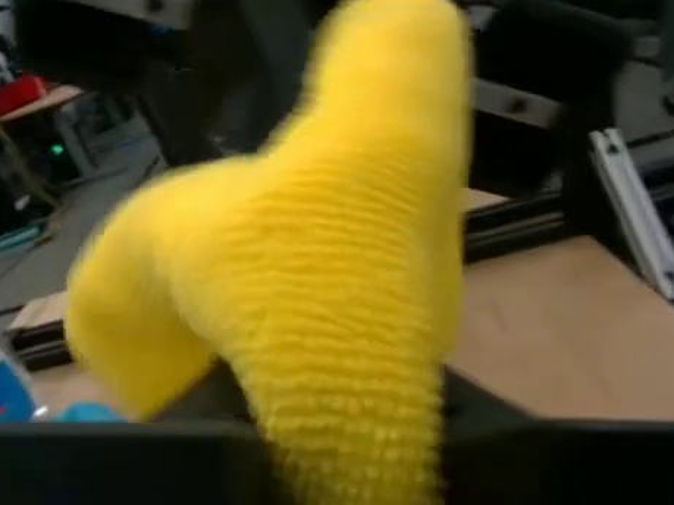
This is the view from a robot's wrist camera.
In the left-right direction, how far is the yellow towel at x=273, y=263 from the fingers? Give it in centimeters. Return JSON. Positive means right. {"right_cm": -1.0}
Say whether I should move up or down, in my camera's view, to point at the yellow towel. Return JSON. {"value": "up"}
